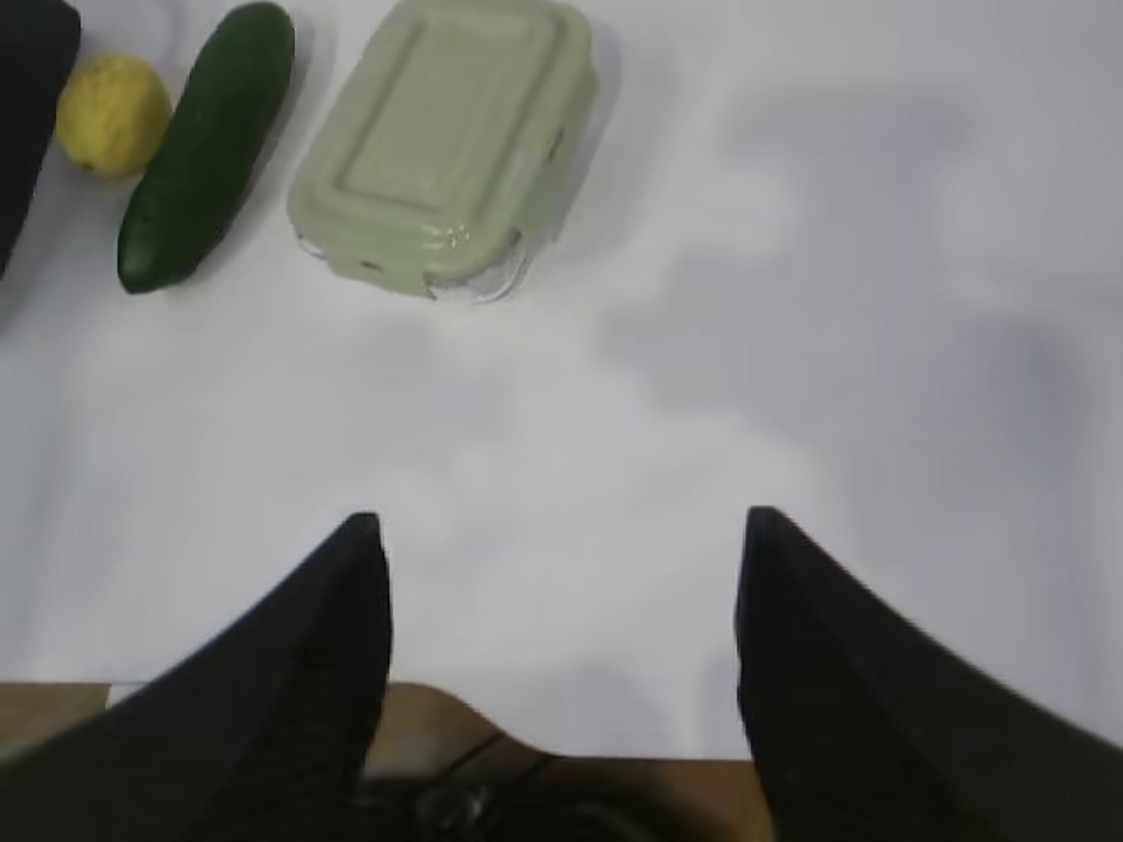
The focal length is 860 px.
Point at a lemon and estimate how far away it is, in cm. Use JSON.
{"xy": [114, 114], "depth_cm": 42.9}
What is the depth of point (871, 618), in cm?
8.9
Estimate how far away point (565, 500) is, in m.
0.348
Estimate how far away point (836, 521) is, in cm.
32.4
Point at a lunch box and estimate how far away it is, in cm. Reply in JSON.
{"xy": [450, 141], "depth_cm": 35.3}
